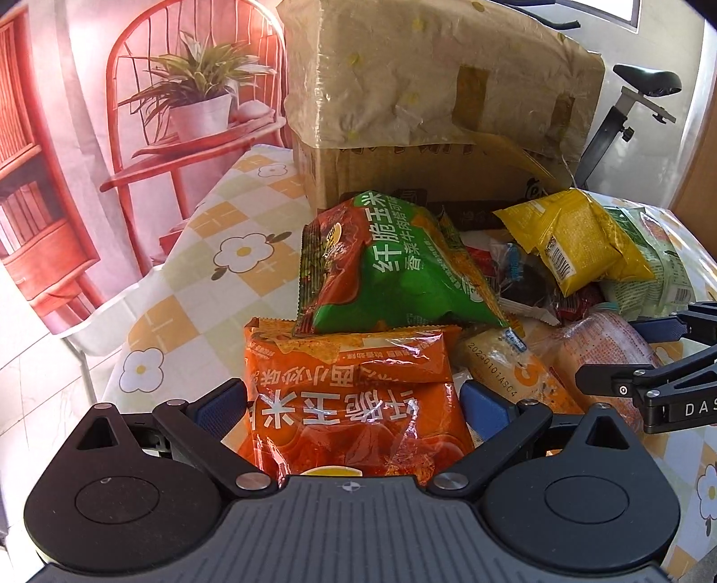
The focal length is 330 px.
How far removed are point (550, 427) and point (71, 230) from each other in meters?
0.745

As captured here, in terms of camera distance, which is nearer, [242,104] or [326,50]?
[326,50]

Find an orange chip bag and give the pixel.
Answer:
[359, 404]

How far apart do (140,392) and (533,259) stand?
307 mm

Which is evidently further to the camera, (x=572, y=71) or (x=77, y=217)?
(x=77, y=217)

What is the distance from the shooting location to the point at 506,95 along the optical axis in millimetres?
210

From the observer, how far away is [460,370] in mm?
195

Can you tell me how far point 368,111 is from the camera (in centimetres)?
20.9

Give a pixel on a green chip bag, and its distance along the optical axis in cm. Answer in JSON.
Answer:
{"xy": [403, 278], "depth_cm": 18.6}

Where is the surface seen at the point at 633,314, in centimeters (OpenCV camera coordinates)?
(25.5, 1.0, 22.1)

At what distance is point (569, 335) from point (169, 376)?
25.2cm

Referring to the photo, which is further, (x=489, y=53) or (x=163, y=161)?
(x=163, y=161)

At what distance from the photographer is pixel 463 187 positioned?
0.275 meters

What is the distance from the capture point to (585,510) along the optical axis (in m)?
0.042

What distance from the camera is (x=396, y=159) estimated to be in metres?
0.244

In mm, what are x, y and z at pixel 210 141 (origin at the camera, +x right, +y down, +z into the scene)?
(-299, -348, 612)

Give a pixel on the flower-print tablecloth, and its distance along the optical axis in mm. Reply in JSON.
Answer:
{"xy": [215, 224], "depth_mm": 304}

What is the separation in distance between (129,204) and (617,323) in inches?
30.71

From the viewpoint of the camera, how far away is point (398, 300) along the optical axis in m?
0.187

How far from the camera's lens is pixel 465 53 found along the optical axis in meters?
0.183
